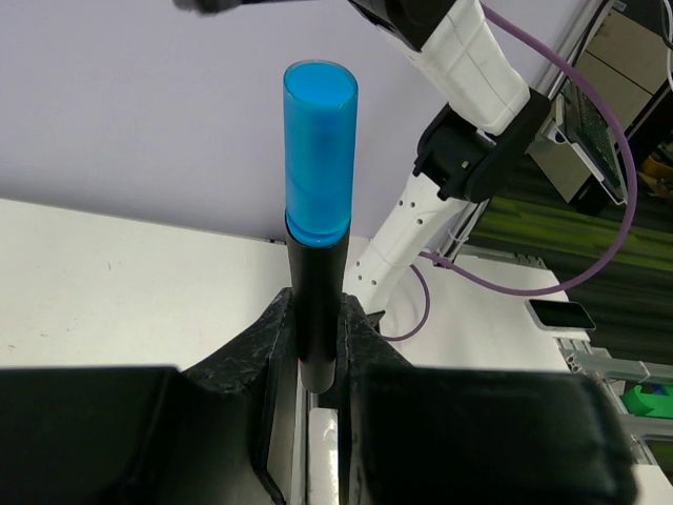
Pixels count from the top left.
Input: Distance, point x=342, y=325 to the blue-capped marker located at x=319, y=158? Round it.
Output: About 2 inches
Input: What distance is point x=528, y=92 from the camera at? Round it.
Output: About 16 inches
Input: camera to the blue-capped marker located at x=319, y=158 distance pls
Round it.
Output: About 3 inches
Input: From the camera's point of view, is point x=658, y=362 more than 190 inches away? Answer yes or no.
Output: No
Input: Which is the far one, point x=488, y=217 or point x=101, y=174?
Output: Point x=488, y=217
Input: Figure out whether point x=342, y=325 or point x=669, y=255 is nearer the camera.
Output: Point x=342, y=325
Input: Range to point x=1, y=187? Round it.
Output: About 30 inches
